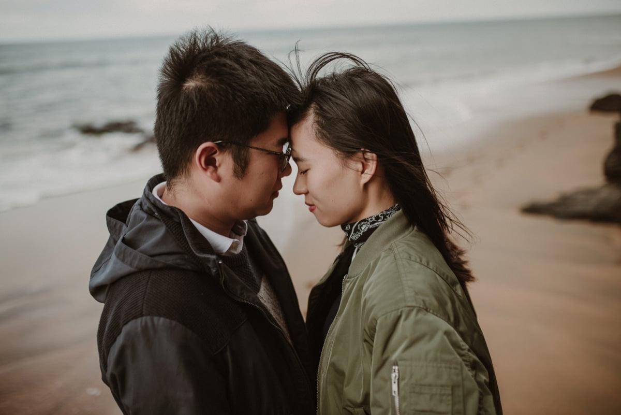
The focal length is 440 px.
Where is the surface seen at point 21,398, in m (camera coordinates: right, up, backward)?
(-2.16, -1.43, -3.32)

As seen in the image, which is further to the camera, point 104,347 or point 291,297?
point 291,297

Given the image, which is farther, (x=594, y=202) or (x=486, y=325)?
(x=594, y=202)

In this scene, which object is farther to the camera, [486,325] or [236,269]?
[486,325]

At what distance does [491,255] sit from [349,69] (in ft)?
11.6

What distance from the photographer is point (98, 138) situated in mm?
12016

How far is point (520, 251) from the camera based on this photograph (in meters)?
4.84

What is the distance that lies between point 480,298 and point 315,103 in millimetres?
2992

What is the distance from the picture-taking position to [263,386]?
5.51 ft

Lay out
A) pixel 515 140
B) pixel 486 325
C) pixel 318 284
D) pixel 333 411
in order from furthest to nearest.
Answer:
pixel 515 140 → pixel 486 325 → pixel 318 284 → pixel 333 411

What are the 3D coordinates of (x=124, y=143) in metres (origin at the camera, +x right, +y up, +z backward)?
(-4.84, 1.68, -11.61)

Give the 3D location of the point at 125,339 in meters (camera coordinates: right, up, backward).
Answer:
(-0.58, -0.42, -1.40)

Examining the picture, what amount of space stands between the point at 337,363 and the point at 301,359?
0.51 m

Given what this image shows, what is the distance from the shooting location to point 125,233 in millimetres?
1655

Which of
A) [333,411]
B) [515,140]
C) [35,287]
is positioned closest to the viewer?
[333,411]

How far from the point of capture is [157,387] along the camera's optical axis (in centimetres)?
140

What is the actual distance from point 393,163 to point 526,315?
2.72m

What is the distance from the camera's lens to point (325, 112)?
75.4 inches

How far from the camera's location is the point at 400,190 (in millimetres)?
1950

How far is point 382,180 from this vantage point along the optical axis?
1974 millimetres

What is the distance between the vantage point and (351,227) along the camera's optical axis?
2.02 metres

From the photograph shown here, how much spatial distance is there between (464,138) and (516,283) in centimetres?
661

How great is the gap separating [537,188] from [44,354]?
639 cm
